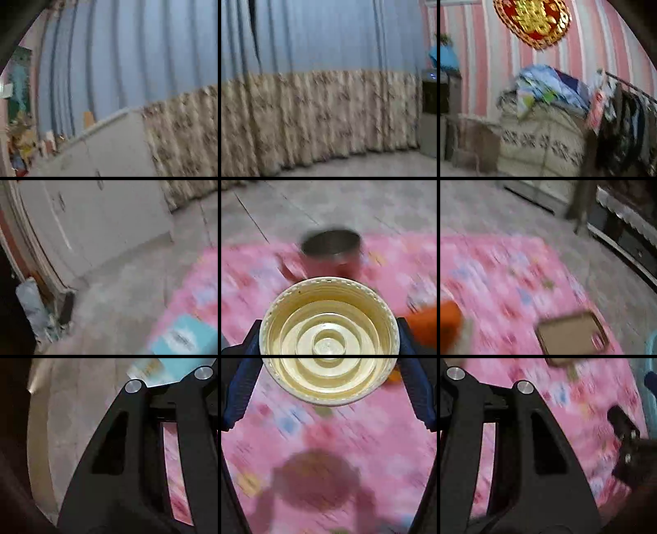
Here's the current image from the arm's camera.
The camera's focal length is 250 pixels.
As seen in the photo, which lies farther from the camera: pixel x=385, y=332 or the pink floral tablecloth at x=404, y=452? the pink floral tablecloth at x=404, y=452
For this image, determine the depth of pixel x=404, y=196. 168.8 centimetres
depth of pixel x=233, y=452 17.5 centimetres
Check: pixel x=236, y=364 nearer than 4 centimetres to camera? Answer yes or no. no
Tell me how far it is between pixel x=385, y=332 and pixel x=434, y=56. 299.1 centimetres
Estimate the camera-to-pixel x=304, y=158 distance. 229.7 centimetres
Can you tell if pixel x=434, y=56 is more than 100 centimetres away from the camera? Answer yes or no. yes
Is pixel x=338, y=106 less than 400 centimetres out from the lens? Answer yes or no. yes
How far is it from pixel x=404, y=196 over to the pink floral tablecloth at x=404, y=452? 170.6 centimetres
